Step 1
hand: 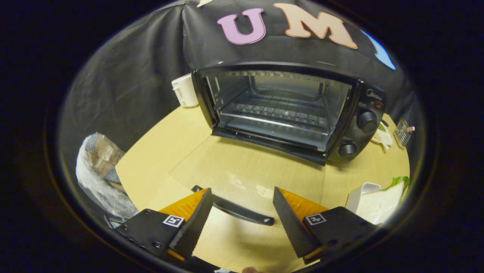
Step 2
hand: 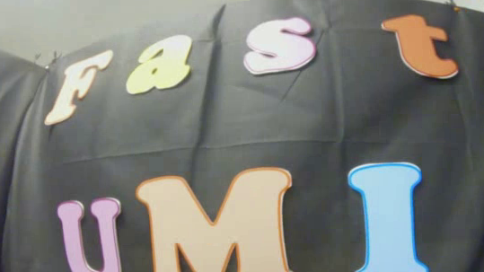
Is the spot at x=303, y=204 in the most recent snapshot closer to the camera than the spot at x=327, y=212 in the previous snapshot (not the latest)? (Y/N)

N

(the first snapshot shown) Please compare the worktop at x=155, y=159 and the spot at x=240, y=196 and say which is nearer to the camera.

spot at x=240, y=196

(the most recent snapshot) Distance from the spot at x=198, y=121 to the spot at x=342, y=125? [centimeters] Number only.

33.8

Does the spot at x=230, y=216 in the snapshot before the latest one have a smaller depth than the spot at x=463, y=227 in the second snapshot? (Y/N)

Y

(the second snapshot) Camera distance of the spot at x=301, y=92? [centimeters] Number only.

69.0

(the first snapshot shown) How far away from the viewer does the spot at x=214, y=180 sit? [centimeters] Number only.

23.6

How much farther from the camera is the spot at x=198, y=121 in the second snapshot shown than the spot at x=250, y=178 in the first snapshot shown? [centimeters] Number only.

49.8

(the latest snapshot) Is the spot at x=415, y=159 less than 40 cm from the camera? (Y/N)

N

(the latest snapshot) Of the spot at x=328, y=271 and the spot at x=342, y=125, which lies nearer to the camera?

spot at x=328, y=271

